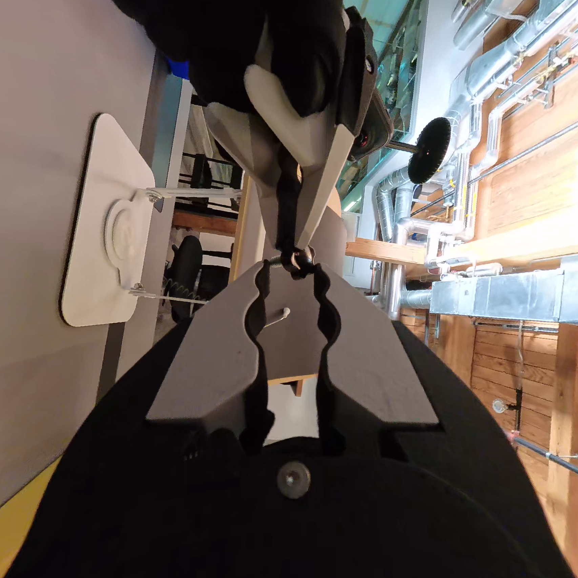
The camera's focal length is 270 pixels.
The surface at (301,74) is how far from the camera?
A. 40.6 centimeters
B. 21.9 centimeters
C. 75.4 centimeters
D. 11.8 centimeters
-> D
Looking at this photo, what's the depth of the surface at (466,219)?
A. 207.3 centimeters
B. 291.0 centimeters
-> B
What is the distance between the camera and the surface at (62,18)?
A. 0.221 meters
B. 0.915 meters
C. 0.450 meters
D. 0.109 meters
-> A
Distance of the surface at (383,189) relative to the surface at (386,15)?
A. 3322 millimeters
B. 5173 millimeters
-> A
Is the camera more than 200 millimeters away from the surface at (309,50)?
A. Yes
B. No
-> B
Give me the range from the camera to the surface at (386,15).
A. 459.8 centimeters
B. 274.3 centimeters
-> A
